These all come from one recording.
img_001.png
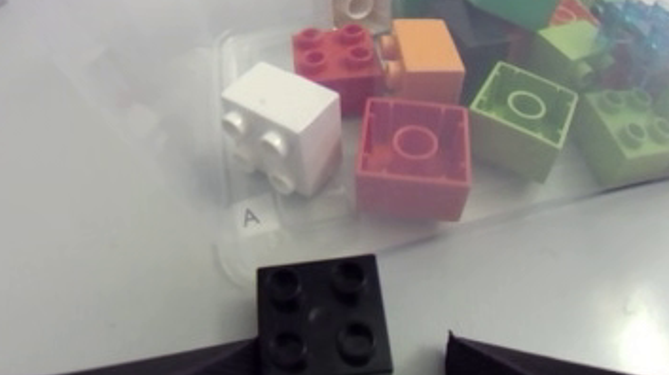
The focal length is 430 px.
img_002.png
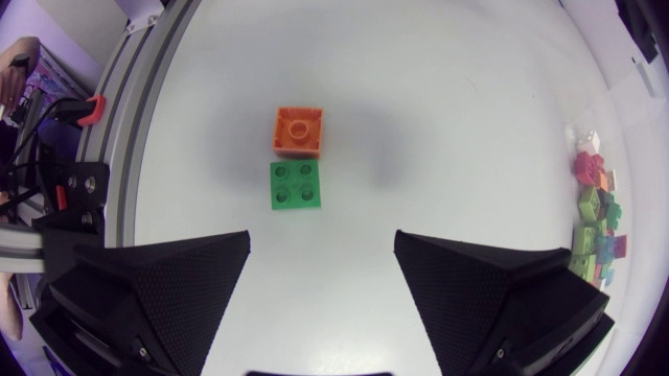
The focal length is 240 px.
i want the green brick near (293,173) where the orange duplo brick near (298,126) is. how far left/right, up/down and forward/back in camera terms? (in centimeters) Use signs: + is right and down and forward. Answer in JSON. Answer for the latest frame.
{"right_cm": 0.2, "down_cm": -3.2, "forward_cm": 0.7}
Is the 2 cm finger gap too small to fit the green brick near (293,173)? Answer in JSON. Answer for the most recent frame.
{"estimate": true}
